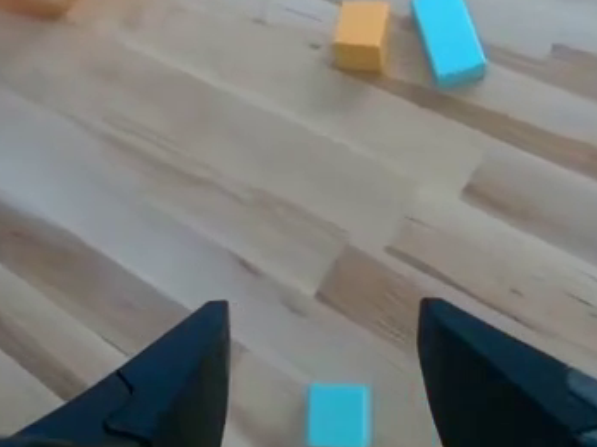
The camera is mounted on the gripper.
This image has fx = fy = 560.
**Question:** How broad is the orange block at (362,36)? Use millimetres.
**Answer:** approximately 33mm

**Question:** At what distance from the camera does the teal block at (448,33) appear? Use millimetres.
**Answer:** approximately 336mm

